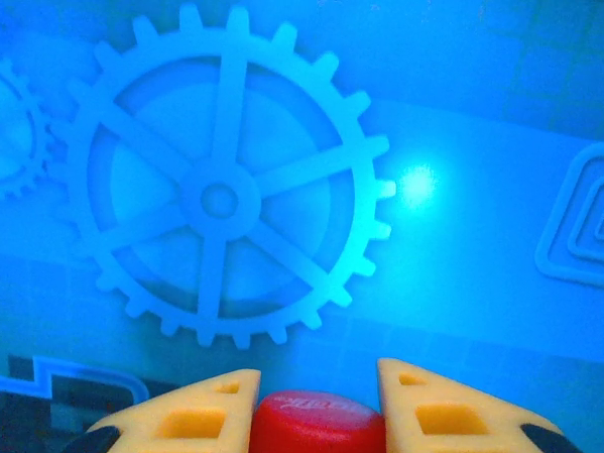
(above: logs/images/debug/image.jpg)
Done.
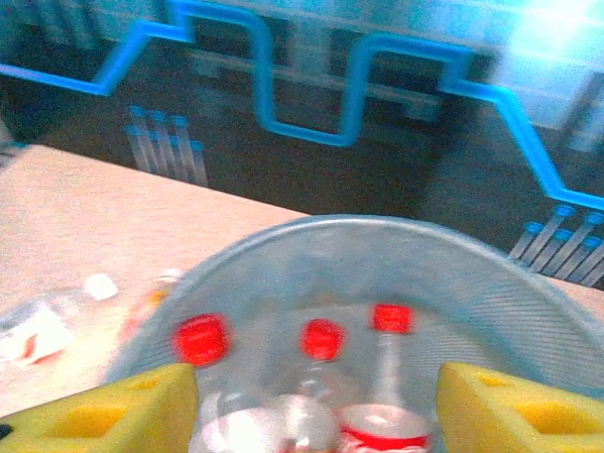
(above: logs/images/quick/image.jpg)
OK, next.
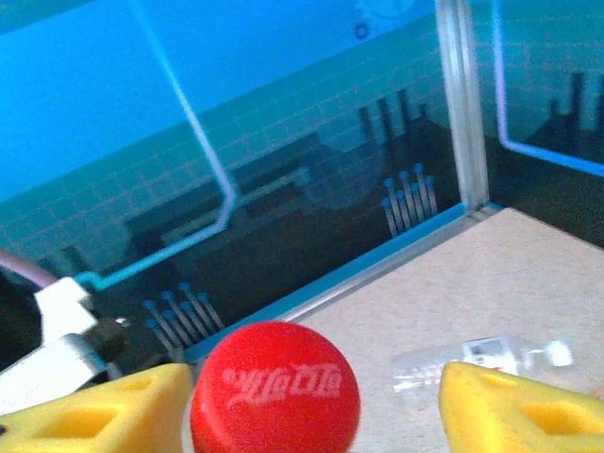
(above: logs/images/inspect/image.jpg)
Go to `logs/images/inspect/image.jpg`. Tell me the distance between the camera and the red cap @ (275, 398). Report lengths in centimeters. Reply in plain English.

The depth of the red cap @ (275, 398) is 7.8 centimeters.

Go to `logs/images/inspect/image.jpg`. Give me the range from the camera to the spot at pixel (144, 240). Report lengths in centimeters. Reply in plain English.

Looking through the camera, the spot at pixel (144, 240) is about 70.4 centimeters away.

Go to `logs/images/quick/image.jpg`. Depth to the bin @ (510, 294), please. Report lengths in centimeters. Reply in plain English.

Seen from the camera, the bin @ (510, 294) lies at a depth of 23.7 centimeters.

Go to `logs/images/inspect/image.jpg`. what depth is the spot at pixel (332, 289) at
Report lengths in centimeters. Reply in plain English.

The range from the camera to the spot at pixel (332, 289) is 84.7 centimeters.

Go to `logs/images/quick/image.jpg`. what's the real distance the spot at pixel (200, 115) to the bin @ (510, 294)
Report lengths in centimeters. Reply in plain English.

Going straight from the spot at pixel (200, 115) to the bin @ (510, 294) covers 47.3 centimeters.

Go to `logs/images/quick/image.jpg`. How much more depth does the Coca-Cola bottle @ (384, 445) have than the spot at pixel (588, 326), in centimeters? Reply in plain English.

The Coca-Cola bottle @ (384, 445) is farther from the camera than the spot at pixel (588, 326) by 3.9 centimeters.

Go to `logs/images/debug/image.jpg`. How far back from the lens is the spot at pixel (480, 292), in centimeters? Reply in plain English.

The picture puts the spot at pixel (480, 292) at a depth of 34.3 centimeters.

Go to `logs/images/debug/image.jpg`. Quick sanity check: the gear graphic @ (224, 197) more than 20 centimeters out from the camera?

yes

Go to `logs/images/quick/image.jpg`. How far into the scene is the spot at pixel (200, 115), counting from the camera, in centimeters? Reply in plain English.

Measured from the camera, the spot at pixel (200, 115) is 56.8 centimeters away.

